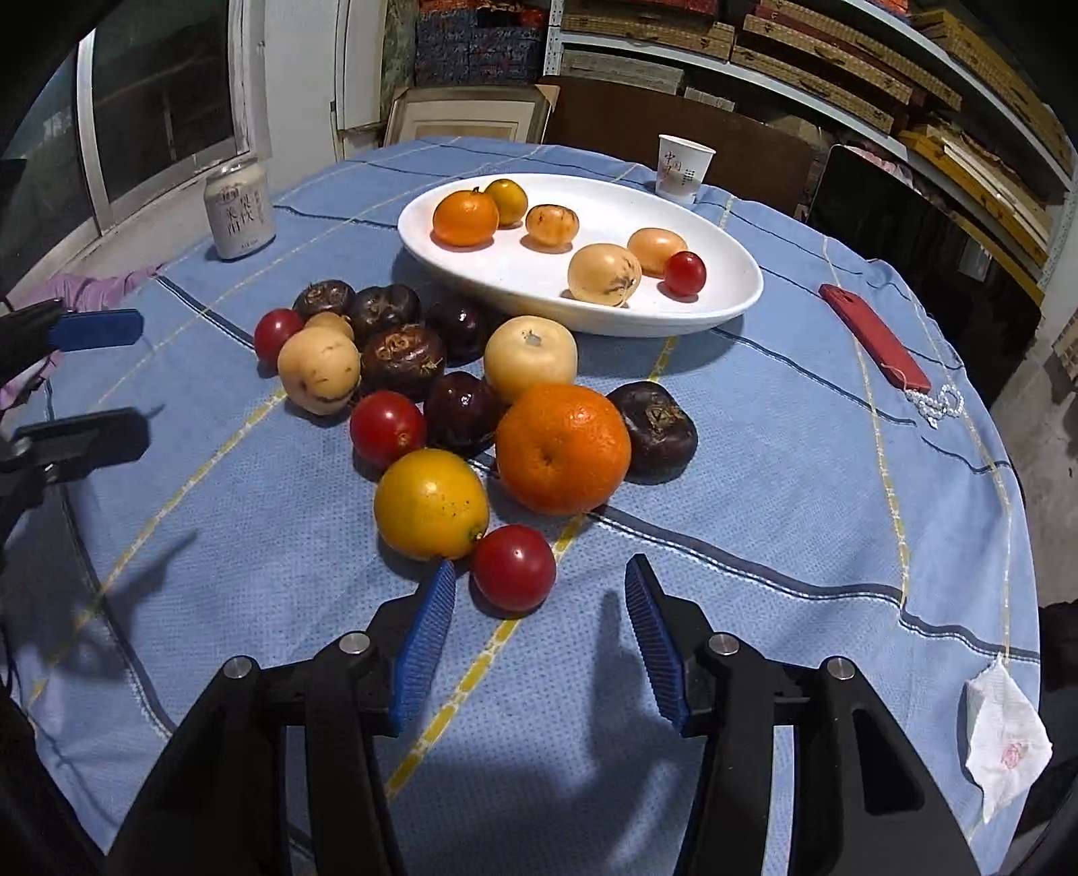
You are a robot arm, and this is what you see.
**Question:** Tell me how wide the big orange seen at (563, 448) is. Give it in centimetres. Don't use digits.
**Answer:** Four centimetres

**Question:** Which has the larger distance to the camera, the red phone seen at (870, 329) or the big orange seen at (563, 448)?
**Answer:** The red phone

